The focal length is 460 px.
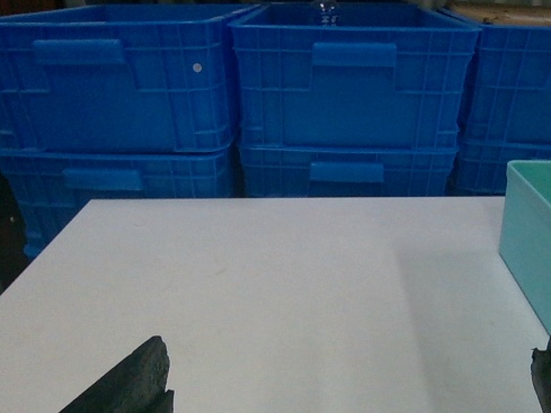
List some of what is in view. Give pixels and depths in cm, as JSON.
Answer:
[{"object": "bottle", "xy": [327, 0], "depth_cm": 86.0}]

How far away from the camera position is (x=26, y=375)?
1.191ft

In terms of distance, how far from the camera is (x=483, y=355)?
34.9 centimetres

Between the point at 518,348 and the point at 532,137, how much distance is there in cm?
40.1

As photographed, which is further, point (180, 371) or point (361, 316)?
point (361, 316)

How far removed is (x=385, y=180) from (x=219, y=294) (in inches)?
12.70

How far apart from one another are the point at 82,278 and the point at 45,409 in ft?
0.55

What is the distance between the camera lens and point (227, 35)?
1.974 ft

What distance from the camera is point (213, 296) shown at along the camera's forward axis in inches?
17.40

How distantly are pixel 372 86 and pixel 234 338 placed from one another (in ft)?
1.25

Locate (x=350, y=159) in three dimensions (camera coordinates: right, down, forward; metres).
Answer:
(0.107, -0.066, 0.645)

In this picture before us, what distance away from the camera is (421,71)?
1.930ft

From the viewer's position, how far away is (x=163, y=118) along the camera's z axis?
606 millimetres

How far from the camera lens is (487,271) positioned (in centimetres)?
45.2

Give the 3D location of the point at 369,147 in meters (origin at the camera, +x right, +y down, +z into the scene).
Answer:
(0.132, -0.082, 0.642)

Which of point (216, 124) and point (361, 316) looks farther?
point (216, 124)

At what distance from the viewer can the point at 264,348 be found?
0.37 metres

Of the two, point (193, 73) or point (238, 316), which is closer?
point (238, 316)
